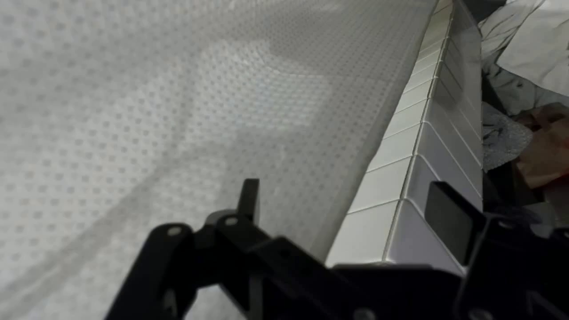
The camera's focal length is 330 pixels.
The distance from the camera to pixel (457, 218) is 0.135 m.
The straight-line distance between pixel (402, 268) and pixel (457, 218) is 0.054 m.
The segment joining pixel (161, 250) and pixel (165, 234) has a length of 0.007 m.
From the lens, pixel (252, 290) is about 0.098 m away.
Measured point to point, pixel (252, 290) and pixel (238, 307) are 0.015 m apart.
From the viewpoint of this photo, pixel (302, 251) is 0.093 m away.
